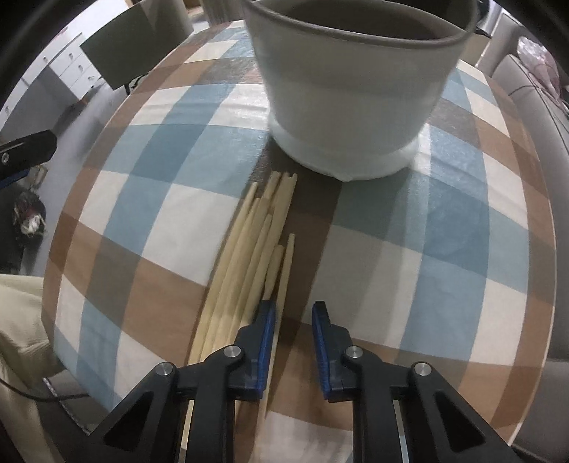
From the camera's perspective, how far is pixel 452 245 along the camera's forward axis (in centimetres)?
11.6

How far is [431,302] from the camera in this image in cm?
10.7

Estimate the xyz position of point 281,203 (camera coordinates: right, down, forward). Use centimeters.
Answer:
(-0.2, -1.6, 13.2)

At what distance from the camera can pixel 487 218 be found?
11.7 centimetres

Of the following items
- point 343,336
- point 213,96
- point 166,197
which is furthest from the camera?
point 213,96

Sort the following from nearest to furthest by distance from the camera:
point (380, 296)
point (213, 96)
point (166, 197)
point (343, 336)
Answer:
point (343, 336) < point (380, 296) < point (166, 197) < point (213, 96)

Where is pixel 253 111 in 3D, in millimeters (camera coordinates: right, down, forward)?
(-26, -98, 164)

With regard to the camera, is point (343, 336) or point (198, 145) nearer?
point (343, 336)

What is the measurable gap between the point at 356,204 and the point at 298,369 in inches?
3.94

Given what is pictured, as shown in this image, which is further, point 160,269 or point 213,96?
point 213,96

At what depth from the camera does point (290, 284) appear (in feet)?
0.393

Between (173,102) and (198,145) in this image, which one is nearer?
(198,145)

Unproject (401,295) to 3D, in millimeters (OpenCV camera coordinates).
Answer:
(66, 35, 111)

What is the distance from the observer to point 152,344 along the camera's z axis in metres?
0.117

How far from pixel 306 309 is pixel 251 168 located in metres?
0.095

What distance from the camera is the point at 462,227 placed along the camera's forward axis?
0.118 metres

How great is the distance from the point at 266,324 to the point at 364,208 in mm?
86

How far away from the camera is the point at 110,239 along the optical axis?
5.71 inches

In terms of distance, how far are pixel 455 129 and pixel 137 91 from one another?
367 millimetres

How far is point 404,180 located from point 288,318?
11.4 centimetres

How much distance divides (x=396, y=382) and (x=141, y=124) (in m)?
0.281

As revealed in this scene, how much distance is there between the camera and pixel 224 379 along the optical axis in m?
0.062

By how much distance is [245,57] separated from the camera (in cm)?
19.8
